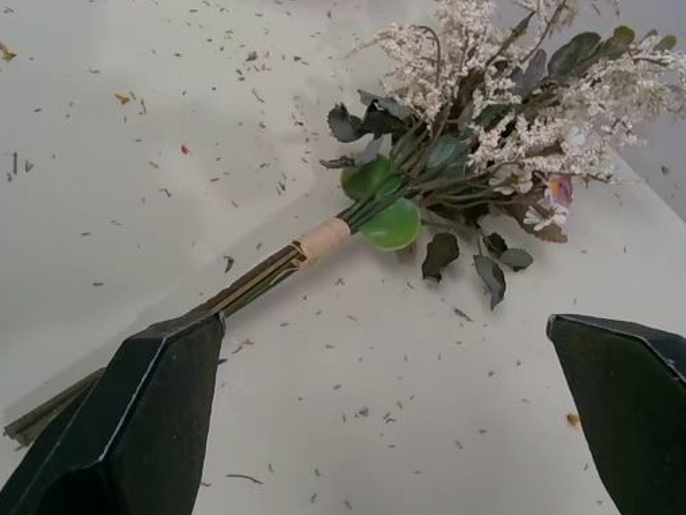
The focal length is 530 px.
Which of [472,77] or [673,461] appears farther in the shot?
[472,77]

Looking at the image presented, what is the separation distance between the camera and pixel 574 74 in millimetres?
262

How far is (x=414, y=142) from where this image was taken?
0.833 ft

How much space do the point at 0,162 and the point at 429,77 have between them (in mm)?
189

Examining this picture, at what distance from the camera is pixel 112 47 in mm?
248

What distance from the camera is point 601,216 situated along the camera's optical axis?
0.357 m

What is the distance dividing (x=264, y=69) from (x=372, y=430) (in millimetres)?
189

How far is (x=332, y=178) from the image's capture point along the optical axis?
0.896ft

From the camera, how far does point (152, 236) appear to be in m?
0.223

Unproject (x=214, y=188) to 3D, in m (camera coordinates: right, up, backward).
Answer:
(-0.058, 0.031, -0.244)

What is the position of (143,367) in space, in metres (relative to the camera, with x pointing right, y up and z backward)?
(-0.027, -0.015, -0.071)

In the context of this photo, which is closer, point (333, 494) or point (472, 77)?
point (333, 494)

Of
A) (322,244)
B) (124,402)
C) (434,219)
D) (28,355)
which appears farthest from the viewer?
(434,219)

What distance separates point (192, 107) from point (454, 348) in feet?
0.568

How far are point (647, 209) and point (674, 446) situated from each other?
36.9 centimetres

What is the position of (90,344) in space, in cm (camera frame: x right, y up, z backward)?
(-9.4, -3.3, -19.8)

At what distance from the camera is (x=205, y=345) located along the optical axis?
0.307ft

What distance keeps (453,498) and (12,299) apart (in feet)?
0.648

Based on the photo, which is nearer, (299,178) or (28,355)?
(28,355)

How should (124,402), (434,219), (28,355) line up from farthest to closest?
(434,219) > (28,355) > (124,402)

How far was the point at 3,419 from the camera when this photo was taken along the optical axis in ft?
0.585

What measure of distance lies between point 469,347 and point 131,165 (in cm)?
18.2

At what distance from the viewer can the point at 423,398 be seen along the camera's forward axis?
247 millimetres
